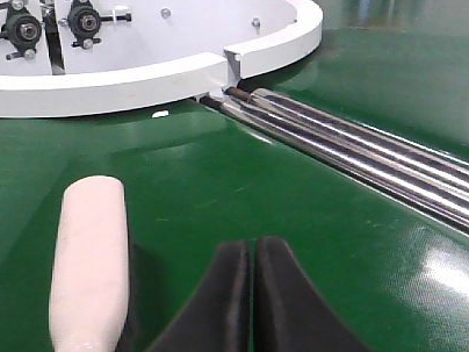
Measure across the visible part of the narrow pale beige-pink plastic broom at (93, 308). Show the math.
Actual size ≈ 3.8 cm
Opposite edges: (49, 303), (126, 312)
Size in pixels = sqrt((126 - 49)^2 + (312 - 303)^2) = 78 px
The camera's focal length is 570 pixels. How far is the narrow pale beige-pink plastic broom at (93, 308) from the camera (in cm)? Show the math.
Distance from the camera = focal length * actual size / size in pixels = 570 * 3.8 / 78 = 27.8 cm
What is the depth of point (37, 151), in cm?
53.7
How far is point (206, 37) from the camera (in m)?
1.106
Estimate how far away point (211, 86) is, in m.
0.651
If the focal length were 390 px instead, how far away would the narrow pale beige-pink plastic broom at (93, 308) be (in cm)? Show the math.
Distance from the camera = focal length * actual size / size in pixels = 390 * 3.8 / 78 = 19.0 cm
